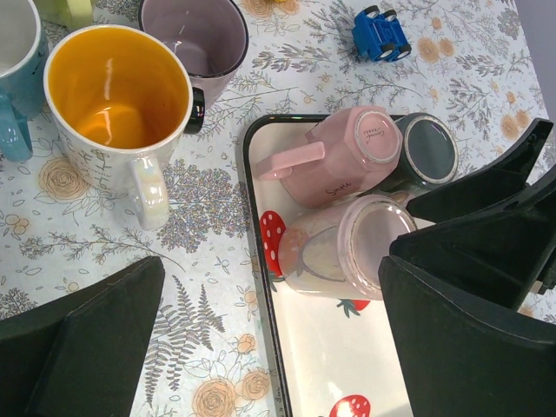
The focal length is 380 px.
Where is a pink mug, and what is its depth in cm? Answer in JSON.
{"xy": [334, 167], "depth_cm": 32.3}
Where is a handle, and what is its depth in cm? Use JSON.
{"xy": [275, 165], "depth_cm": 33.6}
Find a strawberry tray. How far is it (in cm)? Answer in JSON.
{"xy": [332, 354], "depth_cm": 38.7}
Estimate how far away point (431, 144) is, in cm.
37.7
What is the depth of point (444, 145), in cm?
38.3
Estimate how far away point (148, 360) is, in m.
0.321
